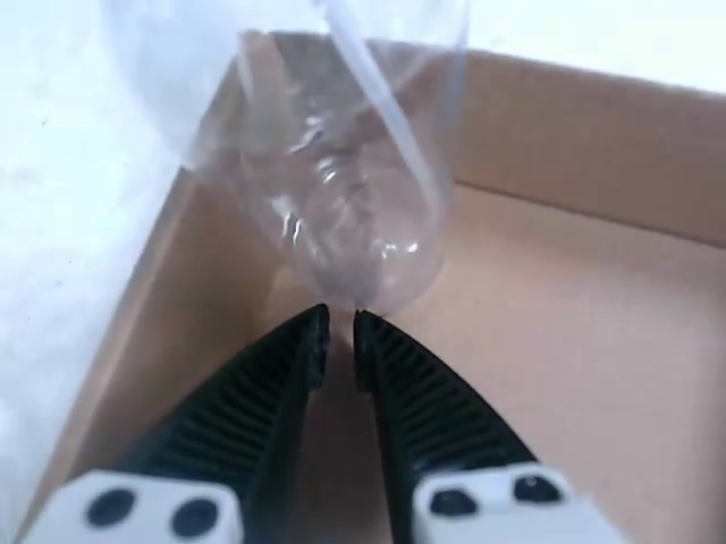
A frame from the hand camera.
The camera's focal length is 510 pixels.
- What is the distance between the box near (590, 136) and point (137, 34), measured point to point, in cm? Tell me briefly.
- The distance separating the box near (590, 136) and point (137, 34) is roughly 15.2 cm.
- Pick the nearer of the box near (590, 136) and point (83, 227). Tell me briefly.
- Between the box near (590, 136) and point (83, 227), the lens is nearest to the box near (590, 136).
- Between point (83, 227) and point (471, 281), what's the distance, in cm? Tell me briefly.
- Measured in 3D, the distance from point (83, 227) to point (471, 281) is 11.8 cm.
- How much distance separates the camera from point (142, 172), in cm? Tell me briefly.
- Looking through the camera, point (142, 172) is about 16.1 cm away.
